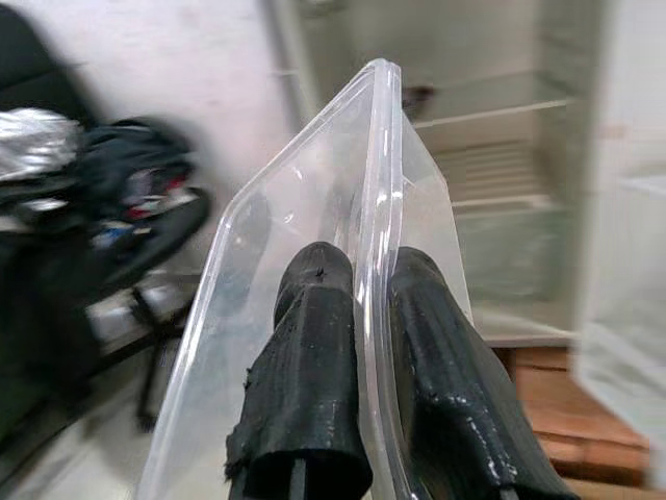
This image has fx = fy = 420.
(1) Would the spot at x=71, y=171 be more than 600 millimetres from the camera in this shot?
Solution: yes
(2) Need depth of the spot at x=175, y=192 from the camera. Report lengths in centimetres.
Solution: 106.4
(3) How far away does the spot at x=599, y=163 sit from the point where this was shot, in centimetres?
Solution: 51.7
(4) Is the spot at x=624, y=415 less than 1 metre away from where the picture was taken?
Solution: yes
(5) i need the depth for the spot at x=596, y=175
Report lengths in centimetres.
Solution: 53.4
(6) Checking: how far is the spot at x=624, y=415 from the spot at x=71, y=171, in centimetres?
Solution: 116.4
